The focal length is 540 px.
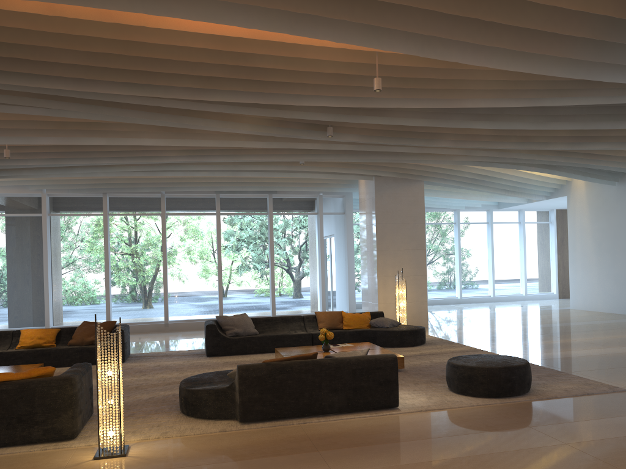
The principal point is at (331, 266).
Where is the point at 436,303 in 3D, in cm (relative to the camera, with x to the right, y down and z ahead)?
(384, 139, 1985)

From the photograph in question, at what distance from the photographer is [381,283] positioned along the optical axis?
1266cm

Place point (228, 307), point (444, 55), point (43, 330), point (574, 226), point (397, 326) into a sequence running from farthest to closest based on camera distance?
point (574, 226), point (228, 307), point (397, 326), point (43, 330), point (444, 55)

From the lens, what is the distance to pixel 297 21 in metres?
4.59

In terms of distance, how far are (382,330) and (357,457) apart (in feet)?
18.7

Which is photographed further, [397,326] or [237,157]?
[397,326]

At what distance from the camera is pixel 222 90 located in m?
6.33

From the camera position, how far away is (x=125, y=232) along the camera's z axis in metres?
13.8

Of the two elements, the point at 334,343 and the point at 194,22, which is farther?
the point at 334,343

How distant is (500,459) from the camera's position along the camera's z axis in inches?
165

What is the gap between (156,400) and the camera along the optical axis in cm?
636

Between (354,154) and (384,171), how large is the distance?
83.9 inches

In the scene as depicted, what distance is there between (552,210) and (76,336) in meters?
17.9

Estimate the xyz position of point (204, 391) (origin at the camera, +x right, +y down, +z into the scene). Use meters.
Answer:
(-1.29, 1.27, 5.48)

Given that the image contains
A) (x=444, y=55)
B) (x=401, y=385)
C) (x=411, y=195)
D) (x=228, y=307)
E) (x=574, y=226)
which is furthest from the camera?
(x=574, y=226)

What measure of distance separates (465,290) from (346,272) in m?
7.02

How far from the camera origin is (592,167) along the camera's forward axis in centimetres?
1176

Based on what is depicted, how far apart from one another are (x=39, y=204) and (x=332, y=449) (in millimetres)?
11707

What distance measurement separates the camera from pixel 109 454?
453cm

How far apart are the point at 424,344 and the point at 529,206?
38.1 ft

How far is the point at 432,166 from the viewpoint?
1259 centimetres

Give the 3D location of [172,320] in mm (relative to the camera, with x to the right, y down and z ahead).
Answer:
(-4101, 1423, 13974)

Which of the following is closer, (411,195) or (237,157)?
(237,157)
